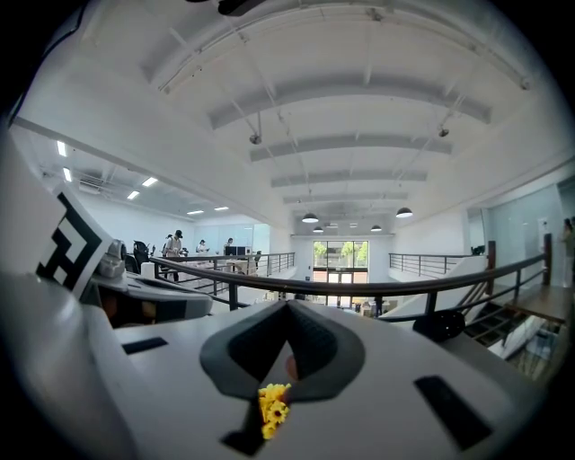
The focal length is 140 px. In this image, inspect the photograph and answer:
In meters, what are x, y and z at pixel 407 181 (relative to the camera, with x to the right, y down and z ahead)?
(4.364, -1.844, 3.848)

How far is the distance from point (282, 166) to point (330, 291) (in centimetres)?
413.9

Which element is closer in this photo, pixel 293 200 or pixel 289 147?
pixel 289 147

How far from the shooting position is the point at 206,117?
194.5cm

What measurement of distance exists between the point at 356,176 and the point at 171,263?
5.33 meters

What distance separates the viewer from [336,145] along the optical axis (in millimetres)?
2975

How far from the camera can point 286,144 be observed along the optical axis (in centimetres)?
319.1

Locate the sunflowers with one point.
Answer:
(271,407)

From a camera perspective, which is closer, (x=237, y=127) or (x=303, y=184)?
(x=237, y=127)

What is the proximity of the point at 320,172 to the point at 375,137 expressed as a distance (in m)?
2.12

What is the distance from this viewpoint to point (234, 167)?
10.192ft

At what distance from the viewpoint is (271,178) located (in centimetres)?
484.3

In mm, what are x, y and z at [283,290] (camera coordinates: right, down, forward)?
(-28, 393, 864)

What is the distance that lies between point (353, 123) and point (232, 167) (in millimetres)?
3022

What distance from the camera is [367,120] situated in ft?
7.35

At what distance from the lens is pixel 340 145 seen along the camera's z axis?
116.04 inches

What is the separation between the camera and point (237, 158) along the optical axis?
10.492ft

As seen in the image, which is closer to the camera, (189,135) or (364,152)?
(189,135)
